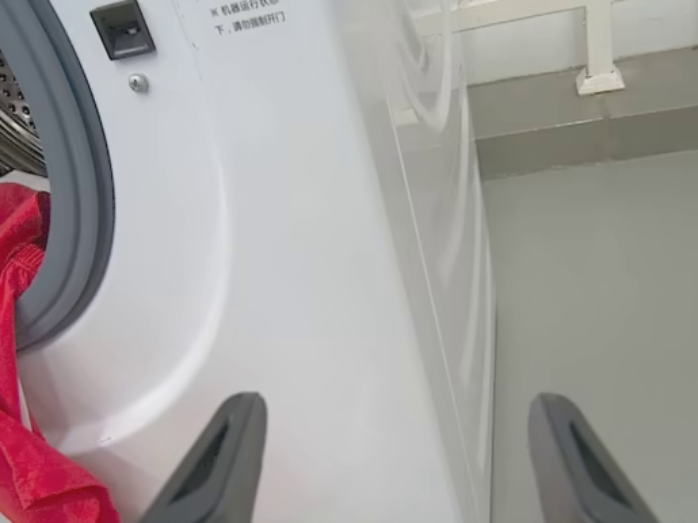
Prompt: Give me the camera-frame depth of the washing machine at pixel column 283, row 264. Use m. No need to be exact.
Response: Approx. 0.32 meters

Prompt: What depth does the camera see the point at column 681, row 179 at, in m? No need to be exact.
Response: Approx. 0.90 meters

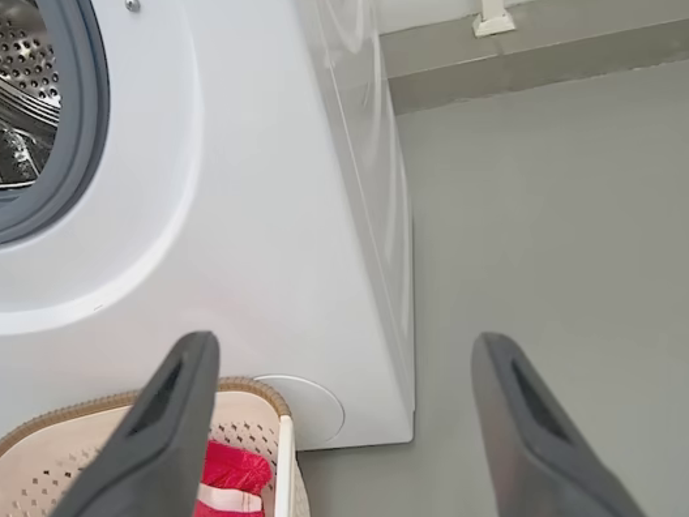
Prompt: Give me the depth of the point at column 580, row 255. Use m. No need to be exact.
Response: Approx. 0.74 meters

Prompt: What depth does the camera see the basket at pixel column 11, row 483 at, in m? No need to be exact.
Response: Approx. 0.53 meters

